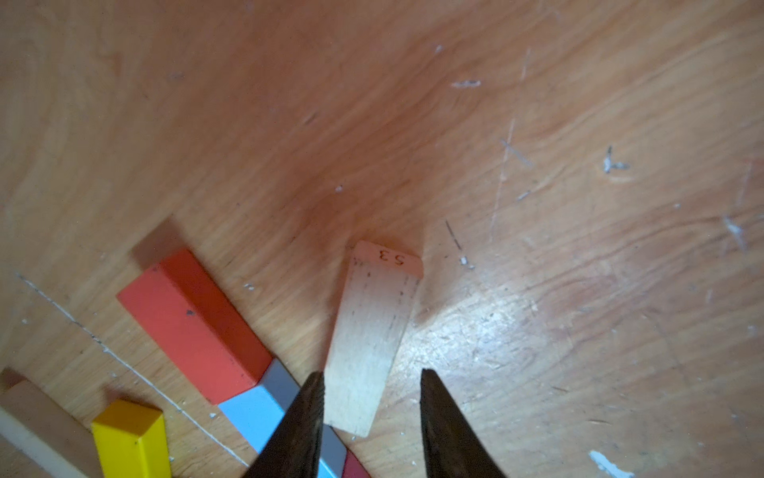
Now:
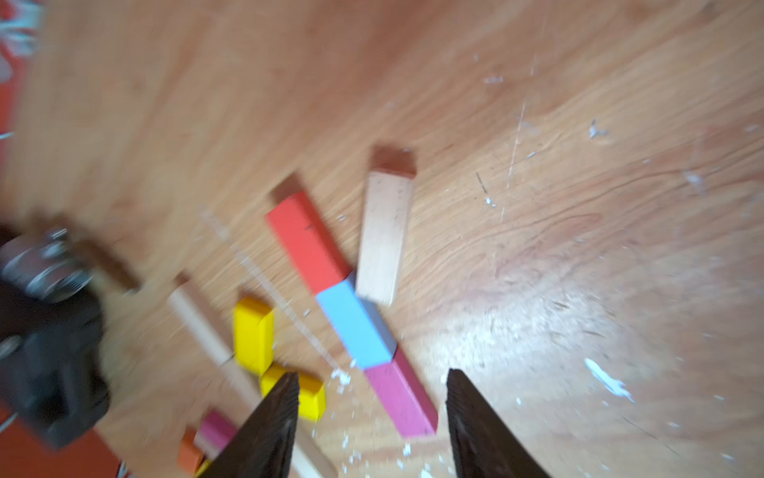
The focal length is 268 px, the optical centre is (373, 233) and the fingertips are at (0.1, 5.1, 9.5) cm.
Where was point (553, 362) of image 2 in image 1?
[550, 457]
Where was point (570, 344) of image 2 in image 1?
[571, 435]
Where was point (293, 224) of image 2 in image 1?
[165, 308]
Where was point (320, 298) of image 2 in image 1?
[223, 408]
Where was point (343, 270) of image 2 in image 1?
[255, 370]
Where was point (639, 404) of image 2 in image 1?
out of view
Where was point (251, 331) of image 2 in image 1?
[125, 454]
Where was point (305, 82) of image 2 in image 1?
[167, 80]
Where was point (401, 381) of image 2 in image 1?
out of view
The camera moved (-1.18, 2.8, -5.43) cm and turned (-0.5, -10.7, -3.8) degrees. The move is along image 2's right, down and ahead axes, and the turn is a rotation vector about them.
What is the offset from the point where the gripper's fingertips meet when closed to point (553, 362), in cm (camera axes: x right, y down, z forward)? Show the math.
In image 1: (550, 457)
Lens distortion: small
Corrected for the turn = (550, 457) rotated by (0.5, 10.7, 3.8) degrees = (612, 502)
Disparity in y = 502 − 362 = 140 px
Pixels from centre = 502 − 233 = 269 px
Depth = (focal length × move down − pixels from centre × move ahead) ÷ disparity = (268 × 2.8 − 269 × (-5.43)) ÷ 140 = (750.4 − (-1460.67)) ÷ 140 = 2211.07 ÷ 140 = 15.8 cm
Right of the camera ≈ 10.6 cm
Down from the camera ≈ 7.2 cm
Offset = (right, down, depth) − fingertips = (10.6, 7.2, 15.8) − (0.1, 5.1, 9.5) = (10.5, 2.1, 6.3) cm
Between the fingers? no
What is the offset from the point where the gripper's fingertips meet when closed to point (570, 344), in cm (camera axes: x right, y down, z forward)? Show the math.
In image 1: (571, 435)
Lens distortion: small
Corrected for the turn = (571, 435) rotated by (0.5, 10.7, 3.8) degrees = (642, 483)
Disparity in y = 483 − 344 = 139 px
Pixels from centre = 483 − 233 = 250 px
Depth = (focal length × move down − pixels from centre × move ahead) ÷ disparity = (268 × 2.8 − 250 × (-5.43)) ÷ 139 = (750.4 − (-1357.5)) ÷ 139 = 2107.9 ÷ 139 = 15.2 cm
Right of the camera ≈ 11.2 cm
Down from the camera ≈ 5.9 cm
Offset = (right, down, depth) − fingertips = (11.2, 5.9, 15.2) − (0.1, 5.1, 9.5) = (11.1, 0.8, 5.7) cm
Between the fingers? no
